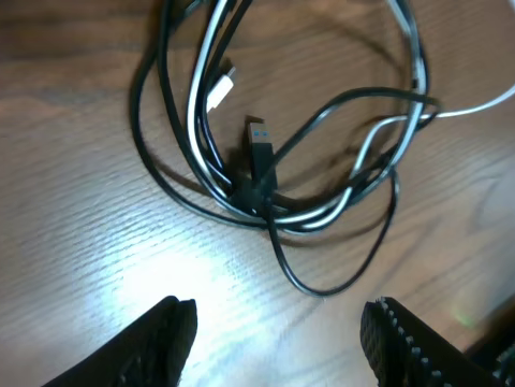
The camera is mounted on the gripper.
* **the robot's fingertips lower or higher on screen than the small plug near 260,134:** lower
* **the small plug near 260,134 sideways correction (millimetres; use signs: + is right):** -12
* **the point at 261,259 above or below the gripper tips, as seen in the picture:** above
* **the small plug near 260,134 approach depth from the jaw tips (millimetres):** 130
